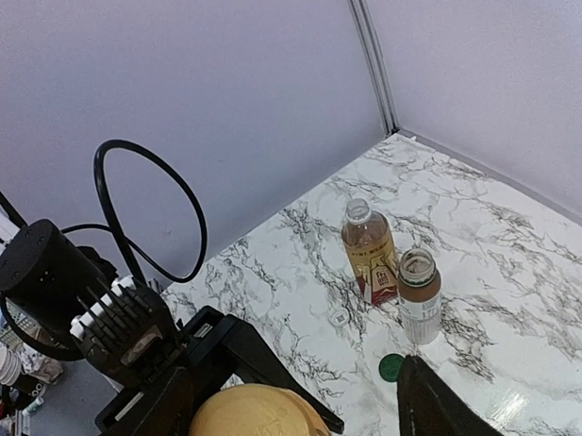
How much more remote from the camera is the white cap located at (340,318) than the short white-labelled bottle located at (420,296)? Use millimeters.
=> 166 mm
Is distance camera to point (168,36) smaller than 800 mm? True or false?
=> true
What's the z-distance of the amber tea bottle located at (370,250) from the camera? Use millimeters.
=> 403 mm
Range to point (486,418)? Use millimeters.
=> 302 mm
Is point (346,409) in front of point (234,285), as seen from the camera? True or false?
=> true
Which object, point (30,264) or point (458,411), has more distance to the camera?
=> point (30,264)
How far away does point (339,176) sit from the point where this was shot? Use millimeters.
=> 749 mm
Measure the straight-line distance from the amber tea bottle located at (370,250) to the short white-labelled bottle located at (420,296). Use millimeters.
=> 96 mm
